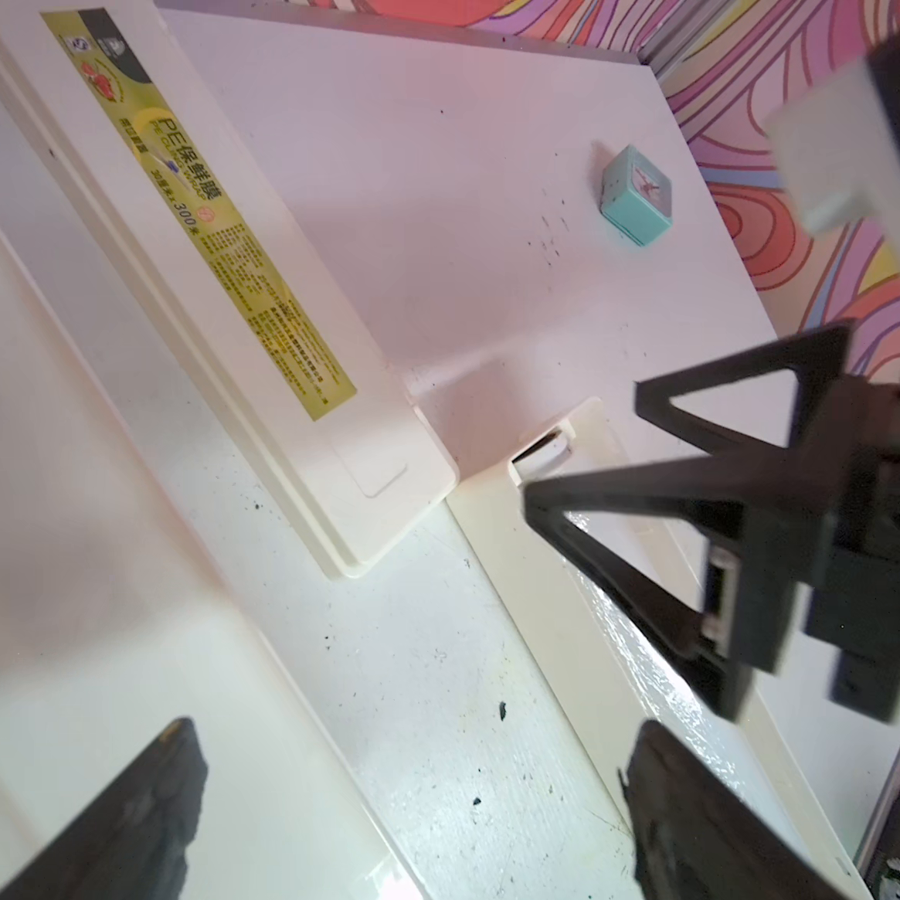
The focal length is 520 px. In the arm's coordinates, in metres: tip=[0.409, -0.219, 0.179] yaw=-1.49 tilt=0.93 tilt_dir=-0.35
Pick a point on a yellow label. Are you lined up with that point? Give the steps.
Yellow label: pixel (217, 220)
Where the gripper would land if it went straight down: (279, 710)
Gap right in the image ≈ -0.033 m
Gap up in the image ≈ 0.211 m
Image right, in the arm's axes = (cos(yaw), sin(yaw)) = (cos(-1.49), sin(-1.49)) = (0.081, -0.997)
Image up, in the arm's axes = (-sin(yaw), cos(yaw)) = (0.997, 0.081)
Move = gap right × image right + gap up × image up = -0.033 × (0.081, -0.997) + 0.211 × (0.997, 0.081) = (0.208, 0.050) m
Goal = tip + move = (0.409, -0.219) + (0.208, 0.050) = (0.617, -0.169) m
Distance to move = √(0.208² + 0.050²) = 0.214 m
Lined up (within 0.02 m)? 0.214 ≥ 0.02, so no
